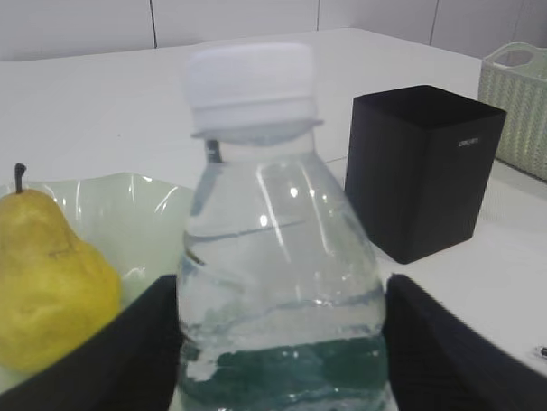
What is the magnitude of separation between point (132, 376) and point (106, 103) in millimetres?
569

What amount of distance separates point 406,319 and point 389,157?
20.6 cm

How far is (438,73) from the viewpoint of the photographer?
733mm

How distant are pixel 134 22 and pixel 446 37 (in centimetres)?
80.2

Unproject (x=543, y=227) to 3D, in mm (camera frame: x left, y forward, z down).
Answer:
(-216, 359, 17)

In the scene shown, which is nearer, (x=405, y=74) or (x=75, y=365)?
(x=75, y=365)

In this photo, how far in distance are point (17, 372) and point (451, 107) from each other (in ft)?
0.991

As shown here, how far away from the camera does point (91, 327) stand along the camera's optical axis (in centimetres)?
21.7

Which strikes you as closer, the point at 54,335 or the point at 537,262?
the point at 54,335

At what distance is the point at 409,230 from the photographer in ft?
0.988

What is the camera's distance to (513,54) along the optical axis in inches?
19.49

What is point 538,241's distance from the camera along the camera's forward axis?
0.342 m

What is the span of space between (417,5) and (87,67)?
797 mm

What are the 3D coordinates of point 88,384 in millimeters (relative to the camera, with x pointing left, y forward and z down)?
(29, 72, 28)

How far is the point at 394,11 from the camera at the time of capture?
1.074 meters

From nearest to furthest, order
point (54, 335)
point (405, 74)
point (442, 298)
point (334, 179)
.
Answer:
point (54, 335), point (442, 298), point (334, 179), point (405, 74)

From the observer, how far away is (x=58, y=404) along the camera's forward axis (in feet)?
0.217

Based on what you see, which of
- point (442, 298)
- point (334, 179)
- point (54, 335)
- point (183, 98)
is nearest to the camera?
point (54, 335)

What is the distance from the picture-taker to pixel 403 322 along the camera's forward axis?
104 mm

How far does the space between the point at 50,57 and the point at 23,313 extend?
0.756 meters

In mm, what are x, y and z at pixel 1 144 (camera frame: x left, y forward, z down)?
(290, 476, -65)

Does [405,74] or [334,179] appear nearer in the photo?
[334,179]

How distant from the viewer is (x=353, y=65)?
0.768 meters
